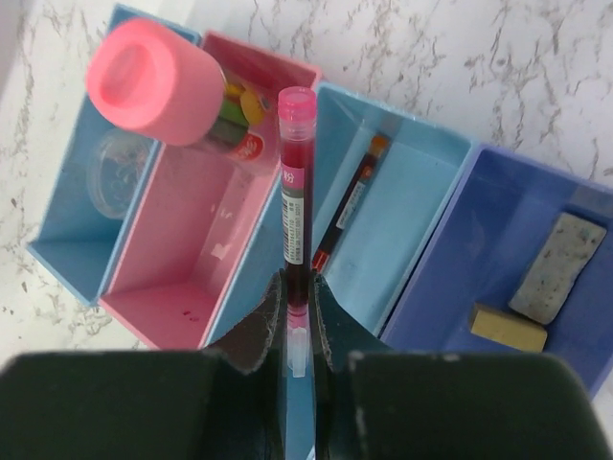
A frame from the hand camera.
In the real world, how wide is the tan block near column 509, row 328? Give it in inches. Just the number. 0.6
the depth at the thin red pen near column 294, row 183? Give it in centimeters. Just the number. 10.5
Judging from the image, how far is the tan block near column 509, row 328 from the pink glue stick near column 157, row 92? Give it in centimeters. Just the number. 18.6
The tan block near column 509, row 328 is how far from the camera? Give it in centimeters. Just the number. 18.1
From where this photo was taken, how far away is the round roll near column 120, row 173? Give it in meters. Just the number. 0.245
